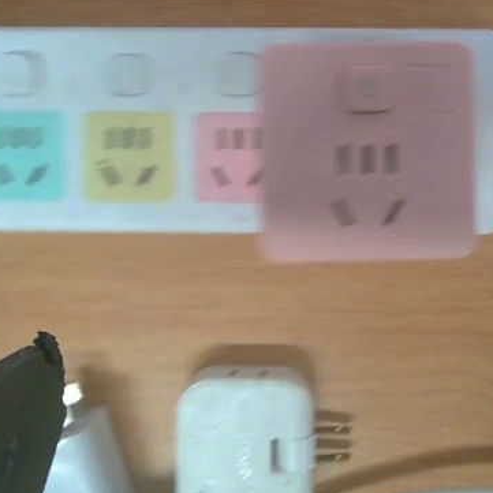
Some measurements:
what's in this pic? A white power strip with colored sockets, a pink square socket unit overlapping it, and a white plug adapter with metal prongs below, all seen from above.
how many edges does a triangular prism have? 9 edges
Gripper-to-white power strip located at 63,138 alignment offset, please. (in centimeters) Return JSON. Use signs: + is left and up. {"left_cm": 9.3, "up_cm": 0.1}
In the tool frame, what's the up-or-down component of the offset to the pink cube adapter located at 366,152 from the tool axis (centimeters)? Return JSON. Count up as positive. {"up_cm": 1.8}
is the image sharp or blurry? Blurry, soft focus
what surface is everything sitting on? It's all on a brown wood-grain surface.
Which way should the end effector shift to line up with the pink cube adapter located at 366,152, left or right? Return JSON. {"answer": "right"}
